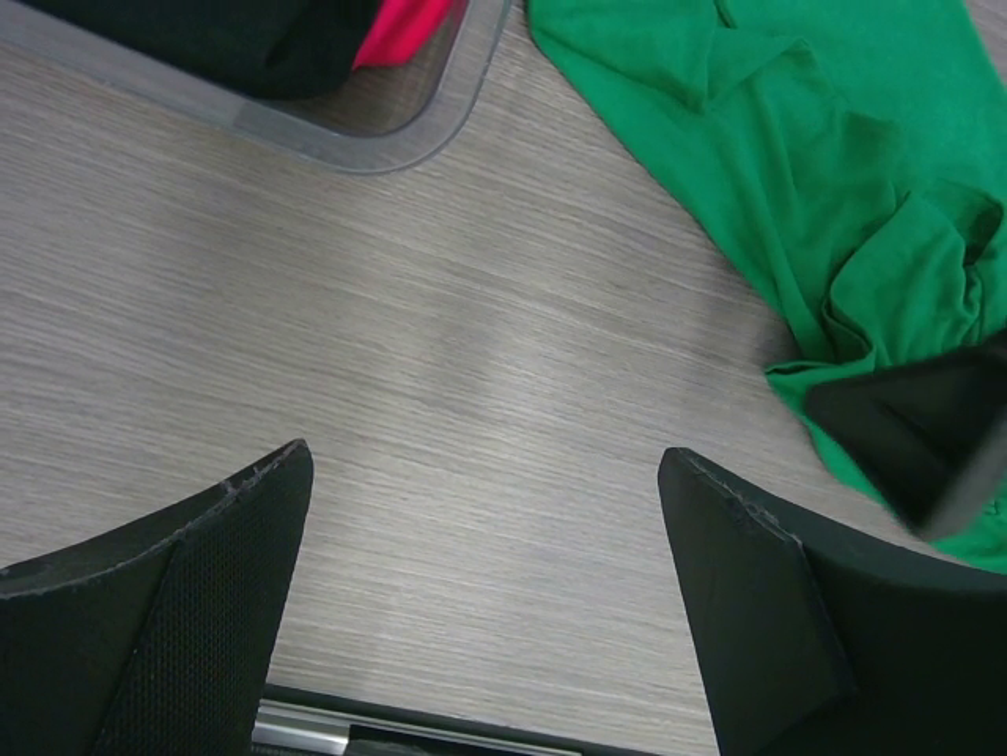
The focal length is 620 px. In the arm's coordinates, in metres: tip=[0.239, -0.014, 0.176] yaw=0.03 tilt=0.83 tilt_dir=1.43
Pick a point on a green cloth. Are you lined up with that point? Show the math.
Green cloth: at (826, 133)
Spot straight below the gripper: (433, 396)
Gap right in the picture ≈ 0.213 m
Gap up in the picture ≈ 0.141 m
Picture right, in the arm's axes = (cos(yaw), sin(yaw)) = (cos(0.03), sin(0.03)) = (1.000, 0.030)
Picture up, in the arm's axes = (-sin(yaw), cos(yaw)) = (-0.030, 1.000)
Move = gap right × picture right + gap up × picture up = 0.213 × (1.000, 0.030) + 0.141 × (-0.030, 1.000) = (0.209, 0.147) m
Goal = tip + move = (0.239, -0.014) + (0.209, 0.147) = (0.448, 0.133) m
Distance to move = √(0.209² + 0.147²) = 0.256 m
Lined up (within 0.02 m)? 0.256 ≥ 0.02, so no
